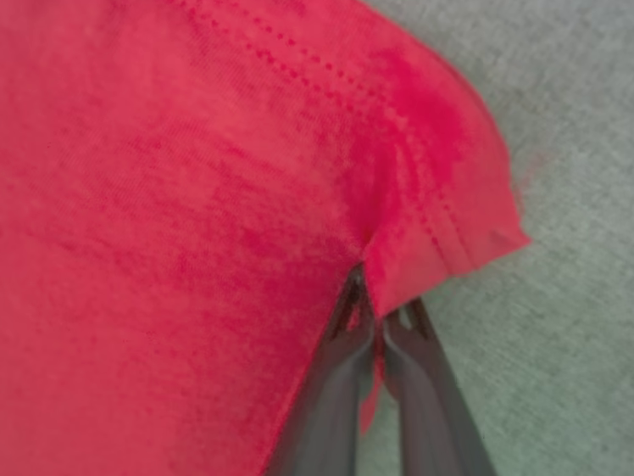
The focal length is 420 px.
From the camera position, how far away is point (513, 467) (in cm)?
9.2

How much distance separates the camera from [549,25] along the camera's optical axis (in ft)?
0.24

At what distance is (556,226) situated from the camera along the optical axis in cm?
8.1

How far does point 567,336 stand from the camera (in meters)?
0.09

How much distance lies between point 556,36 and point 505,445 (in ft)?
0.29

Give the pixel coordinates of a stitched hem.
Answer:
(450, 231)

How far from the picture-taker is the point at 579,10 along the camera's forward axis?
0.234ft

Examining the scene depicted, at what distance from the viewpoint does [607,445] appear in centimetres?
8.8

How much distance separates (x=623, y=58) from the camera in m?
0.07

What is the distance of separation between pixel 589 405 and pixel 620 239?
0.131 ft

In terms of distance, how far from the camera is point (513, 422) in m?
0.09

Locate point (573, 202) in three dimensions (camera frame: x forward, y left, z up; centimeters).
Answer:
(8.0, -5.3, 0.8)

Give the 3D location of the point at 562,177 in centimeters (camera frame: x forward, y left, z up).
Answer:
(7.9, -5.0, 1.3)

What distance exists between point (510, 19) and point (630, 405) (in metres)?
0.09
